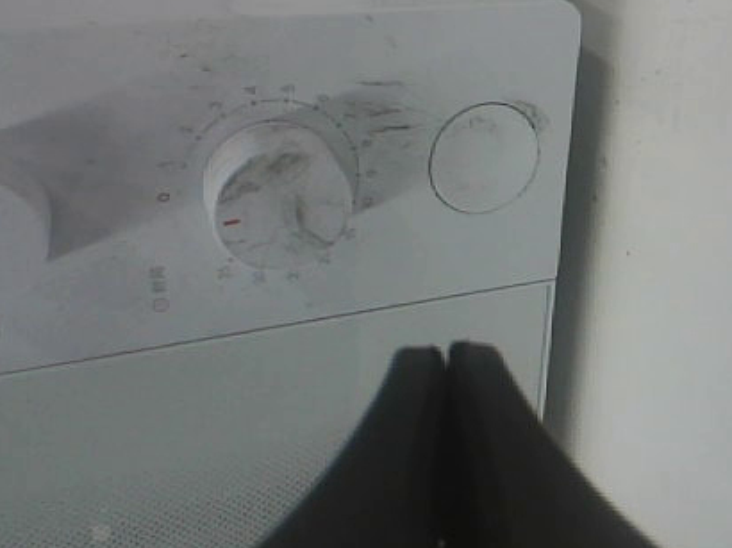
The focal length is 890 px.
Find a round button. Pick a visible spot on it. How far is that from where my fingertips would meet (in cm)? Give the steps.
Where the fingertips would meet: pixel (442, 410), depth ≈ 12.0 cm
Round button: pixel (486, 159), depth ≈ 26.5 cm
Forward = object depth - fingertip depth = 26.5 - 12.0 = 14.5 cm
Right of the fingertips ≈ 1.3 cm
Down from the fingertips ≈ -3.7 cm
Total distance = √(forward² + right² + down²) = √(14.5² + 1.3² + (-3.7)²) = 15.0 cm
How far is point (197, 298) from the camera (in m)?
0.250
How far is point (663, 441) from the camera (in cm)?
27.1
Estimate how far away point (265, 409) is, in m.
0.273
